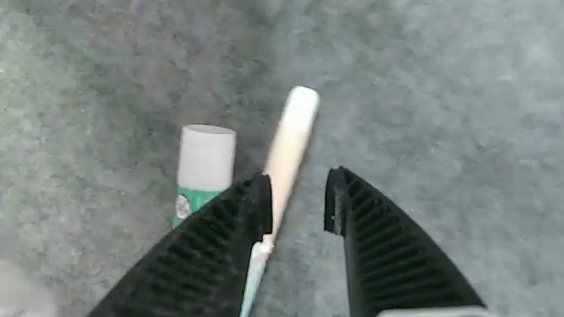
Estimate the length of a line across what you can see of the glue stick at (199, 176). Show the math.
Physical size: about 2.0 cm
Edges: (177, 174), (231, 179)
Size in pixels = sqrt((231 - 177)^2 + (179 - 174)^2) = 54 px
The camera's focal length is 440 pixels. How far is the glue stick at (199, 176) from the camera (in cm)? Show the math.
Distance = focal length * physical size / size in pixels = 440 * 2.0 / 54 = 16.3 cm
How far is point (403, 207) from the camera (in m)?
0.18
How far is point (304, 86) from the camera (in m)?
0.18
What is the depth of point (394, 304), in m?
0.09
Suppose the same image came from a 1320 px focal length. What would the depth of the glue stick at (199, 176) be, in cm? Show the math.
Distance = focal length * physical size / size in pixels = 1320 * 2.0 / 54 = 48.9 cm
